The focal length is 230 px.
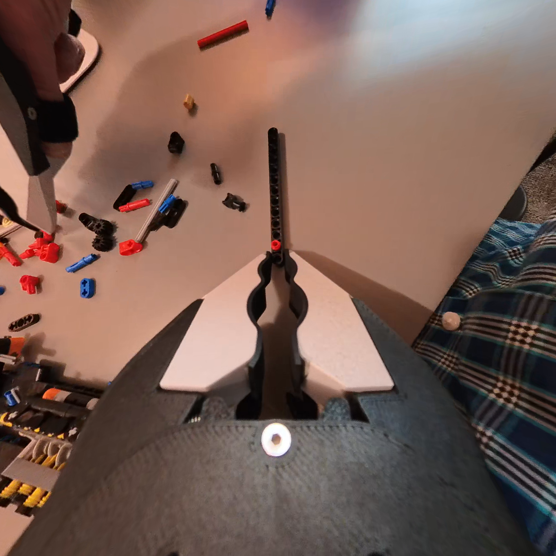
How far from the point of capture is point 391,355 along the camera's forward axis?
0.235 ft

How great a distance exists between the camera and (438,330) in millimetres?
130

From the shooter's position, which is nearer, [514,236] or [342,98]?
[514,236]

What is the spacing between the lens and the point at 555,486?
2.94 inches

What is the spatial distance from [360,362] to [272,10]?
296 millimetres

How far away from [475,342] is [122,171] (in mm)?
269

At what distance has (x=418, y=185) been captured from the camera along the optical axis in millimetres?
148

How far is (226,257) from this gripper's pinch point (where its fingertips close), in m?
0.04

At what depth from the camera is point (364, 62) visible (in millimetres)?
176

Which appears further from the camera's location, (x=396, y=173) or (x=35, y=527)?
(x=396, y=173)

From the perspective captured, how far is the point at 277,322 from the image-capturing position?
5.74 inches

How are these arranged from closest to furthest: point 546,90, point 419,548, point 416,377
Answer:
1. point 419,548
2. point 416,377
3. point 546,90

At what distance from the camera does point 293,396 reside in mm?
134

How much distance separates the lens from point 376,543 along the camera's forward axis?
0.04 metres

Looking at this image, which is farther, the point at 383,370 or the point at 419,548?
the point at 383,370

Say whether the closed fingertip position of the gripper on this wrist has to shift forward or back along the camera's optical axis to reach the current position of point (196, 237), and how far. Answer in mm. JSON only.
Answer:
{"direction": "forward", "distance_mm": 18}

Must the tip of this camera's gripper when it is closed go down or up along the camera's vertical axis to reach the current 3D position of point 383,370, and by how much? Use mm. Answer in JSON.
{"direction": "down", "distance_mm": 42}

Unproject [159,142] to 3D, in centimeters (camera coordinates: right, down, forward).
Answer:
(-10.0, -11.4, 19.7)

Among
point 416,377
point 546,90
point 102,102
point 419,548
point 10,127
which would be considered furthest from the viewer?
point 102,102

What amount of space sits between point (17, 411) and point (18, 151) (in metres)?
0.14

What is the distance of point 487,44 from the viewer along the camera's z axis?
0.526 feet

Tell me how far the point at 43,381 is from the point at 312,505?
8.01 inches

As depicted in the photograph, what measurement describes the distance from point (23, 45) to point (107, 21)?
21.4cm

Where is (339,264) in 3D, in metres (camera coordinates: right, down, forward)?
(0.039, -0.008, 0.147)

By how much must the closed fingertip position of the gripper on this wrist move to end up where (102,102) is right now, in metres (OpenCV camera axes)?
(-0.167, -0.152, 0.070)

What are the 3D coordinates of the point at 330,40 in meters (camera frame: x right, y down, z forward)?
(0.042, -0.190, 0.187)

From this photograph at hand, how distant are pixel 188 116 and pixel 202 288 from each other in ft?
0.50
